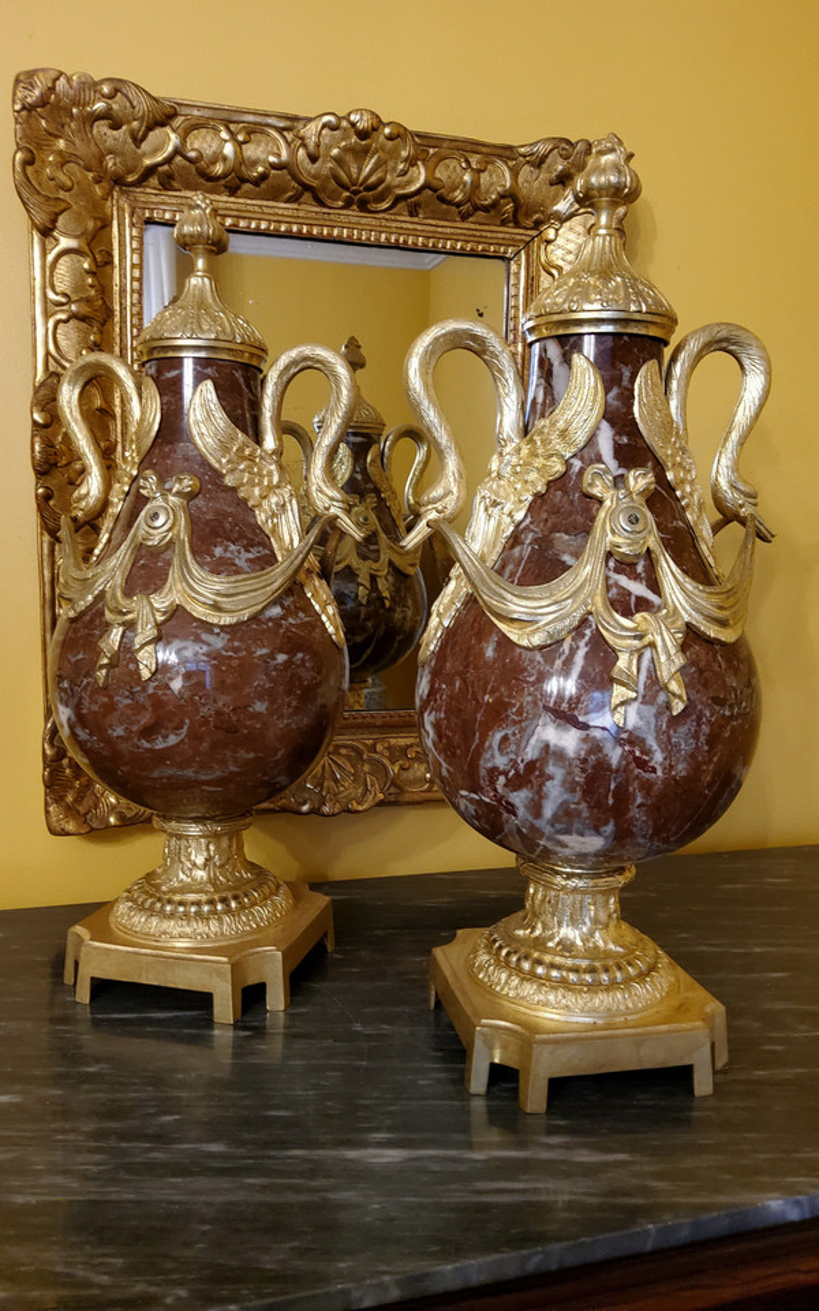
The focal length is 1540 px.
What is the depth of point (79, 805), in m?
1.184
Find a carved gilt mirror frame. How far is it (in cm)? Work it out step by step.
Location: (254, 189)
Opposite edges: (145, 817), (270, 118)
Span in the image = √((270 − 145)² + (817 − 118)²) = 710 px
Actual span ≈ 53.3 cm
Depth = focal length × actual span / span in the image = 1540 × 53.3 / 710 = 115.6 cm
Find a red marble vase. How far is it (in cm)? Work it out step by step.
Location: (590, 649)
Opposite edges: (542, 1106), (610, 137)
Span in the image = √((610 − 542)² + (1106 − 137)²) = 971 px
Actual span ≈ 56.7 cm
Depth = focal length × actual span / span in the image = 1540 × 56.7 / 971 = 89.9 cm
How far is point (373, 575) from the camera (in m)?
1.155
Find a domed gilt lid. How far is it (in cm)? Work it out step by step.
Location: (604, 262)
Opposite edges: (598, 331), (612, 134)
Span in the image = √((612 − 598)² + (331 − 134)²) = 197 px
Actual span ≈ 11.6 cm
Depth = focal length × actual span / span in the image = 1540 × 11.6 / 197 = 90.7 cm
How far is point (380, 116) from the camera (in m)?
1.185
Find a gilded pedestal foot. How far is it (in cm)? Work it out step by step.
Location: (572, 1038)
Opposite edges: (430, 1003), (725, 1049)
Span in the image = √((725 − 430)² + (1049 − 1003)²) = 299 px
Actual span ≈ 17.6 cm
Depth = focal length × actual span / span in the image = 1540 × 17.6 / 299 = 90.6 cm
